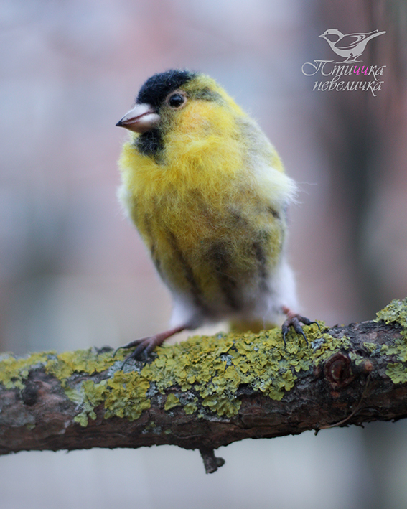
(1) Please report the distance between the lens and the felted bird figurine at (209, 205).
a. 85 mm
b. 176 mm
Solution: b. 176 mm
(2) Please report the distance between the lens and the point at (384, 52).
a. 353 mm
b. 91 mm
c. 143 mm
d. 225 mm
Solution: d. 225 mm
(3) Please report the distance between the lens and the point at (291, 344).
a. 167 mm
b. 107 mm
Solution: a. 167 mm
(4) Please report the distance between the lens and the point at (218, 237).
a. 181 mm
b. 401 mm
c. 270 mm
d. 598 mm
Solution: a. 181 mm
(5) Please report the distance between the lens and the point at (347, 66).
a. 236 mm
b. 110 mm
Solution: a. 236 mm
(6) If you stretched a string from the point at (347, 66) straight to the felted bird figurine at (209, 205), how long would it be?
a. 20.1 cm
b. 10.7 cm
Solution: b. 10.7 cm
